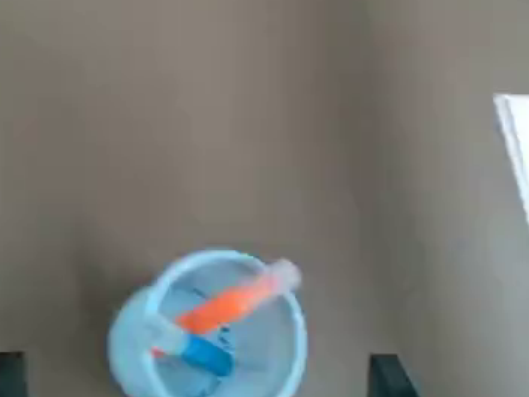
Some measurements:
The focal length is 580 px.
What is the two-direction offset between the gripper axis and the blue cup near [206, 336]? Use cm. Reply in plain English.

Aligning the claw with the blue cup near [206, 336] in the gripper's frame takes 0.9 cm left and 5.9 cm down.

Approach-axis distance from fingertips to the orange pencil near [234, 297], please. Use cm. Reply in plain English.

Roughly 13.1 cm ahead of the tips.

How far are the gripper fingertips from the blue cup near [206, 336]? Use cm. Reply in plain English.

I'd put it at 16.9 cm.

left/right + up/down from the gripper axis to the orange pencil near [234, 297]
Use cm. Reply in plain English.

Move the gripper 0.7 cm right and 2.7 cm down.

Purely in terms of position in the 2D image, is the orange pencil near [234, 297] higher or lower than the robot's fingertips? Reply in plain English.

The orange pencil near [234, 297] is higher in the 2D image.

